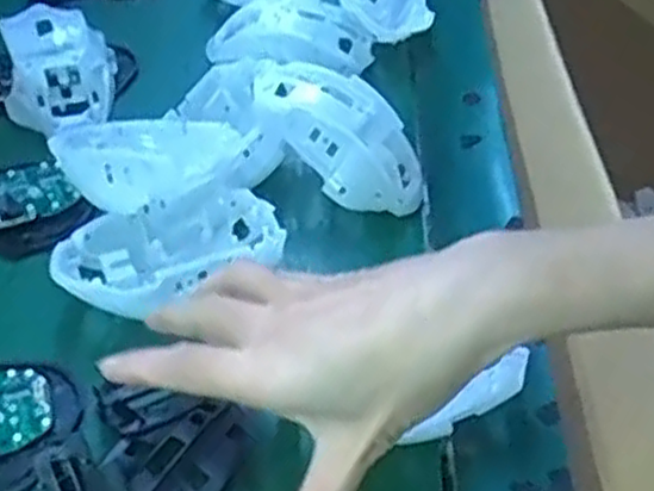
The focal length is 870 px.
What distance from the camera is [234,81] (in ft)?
1.719

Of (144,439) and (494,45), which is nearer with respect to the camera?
(144,439)

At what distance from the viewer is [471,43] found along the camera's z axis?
2.008ft

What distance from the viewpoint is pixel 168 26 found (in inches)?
27.14

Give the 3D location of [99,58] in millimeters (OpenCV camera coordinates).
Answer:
(-142, -117, 549)

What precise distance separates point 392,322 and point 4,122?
360mm

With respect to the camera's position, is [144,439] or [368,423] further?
[144,439]

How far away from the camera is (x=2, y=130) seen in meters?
0.549

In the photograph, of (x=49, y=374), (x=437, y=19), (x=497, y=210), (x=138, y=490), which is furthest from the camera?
(x=437, y=19)

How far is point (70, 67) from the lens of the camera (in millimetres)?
537

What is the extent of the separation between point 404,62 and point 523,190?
5.30 inches

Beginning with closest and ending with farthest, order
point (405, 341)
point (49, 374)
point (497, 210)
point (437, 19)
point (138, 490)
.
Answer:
point (405, 341) < point (138, 490) < point (49, 374) < point (497, 210) < point (437, 19)

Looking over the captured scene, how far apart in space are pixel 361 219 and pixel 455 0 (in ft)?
0.755

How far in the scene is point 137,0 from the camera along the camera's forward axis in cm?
67.5

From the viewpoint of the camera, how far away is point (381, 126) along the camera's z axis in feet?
1.590

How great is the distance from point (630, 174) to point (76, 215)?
26.10 inches

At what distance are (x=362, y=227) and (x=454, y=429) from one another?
14.1cm

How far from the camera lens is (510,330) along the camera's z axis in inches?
11.21

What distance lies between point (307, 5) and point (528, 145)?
0.179 meters

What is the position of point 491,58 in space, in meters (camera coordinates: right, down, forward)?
(0.113, -0.128, 0.598)

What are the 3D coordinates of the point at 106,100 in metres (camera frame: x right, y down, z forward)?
(-0.138, -0.091, 0.550)

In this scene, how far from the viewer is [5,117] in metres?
0.556
